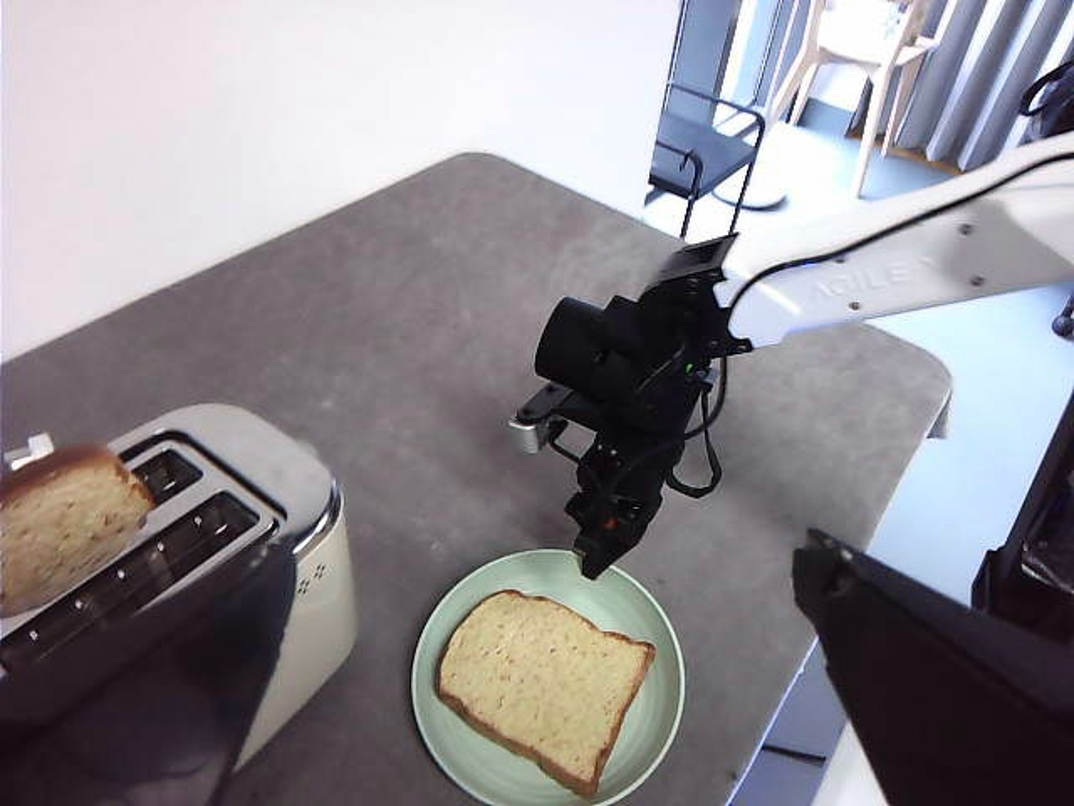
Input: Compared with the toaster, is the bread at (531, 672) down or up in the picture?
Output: down
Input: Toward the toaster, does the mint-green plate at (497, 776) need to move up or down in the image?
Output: up
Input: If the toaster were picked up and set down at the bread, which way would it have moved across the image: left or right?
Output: right
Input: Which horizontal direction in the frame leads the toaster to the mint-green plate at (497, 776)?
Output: right
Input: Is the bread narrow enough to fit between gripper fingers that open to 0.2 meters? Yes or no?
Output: yes
